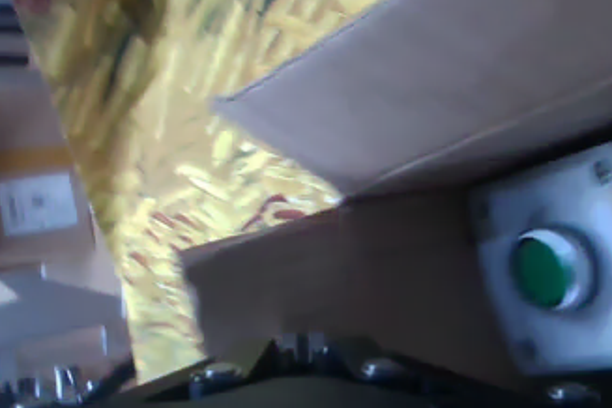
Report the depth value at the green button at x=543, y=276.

27.8 cm.

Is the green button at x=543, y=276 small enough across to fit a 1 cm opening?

No.

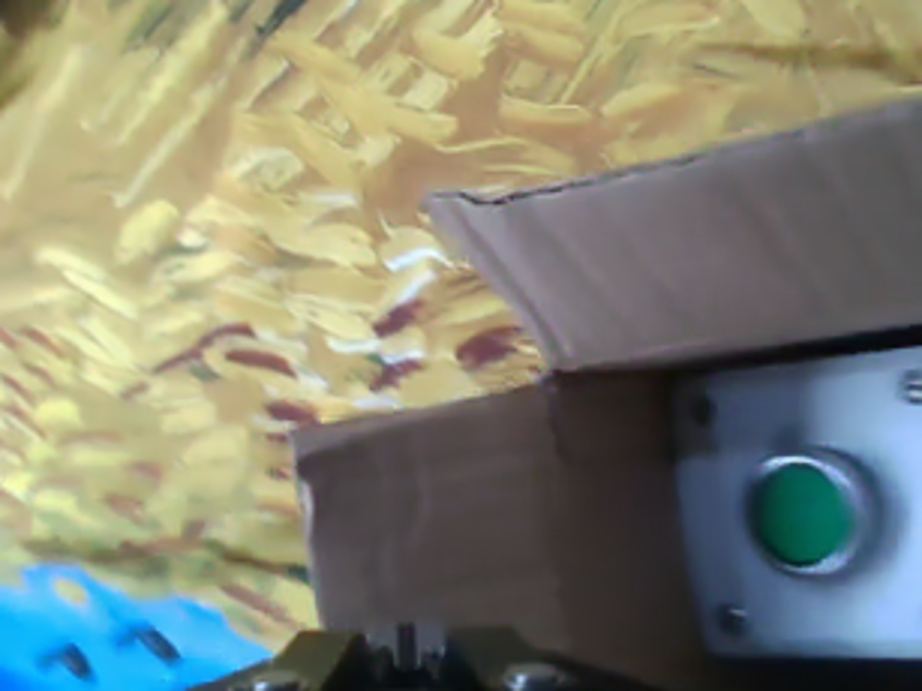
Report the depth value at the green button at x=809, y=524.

30.9 cm.

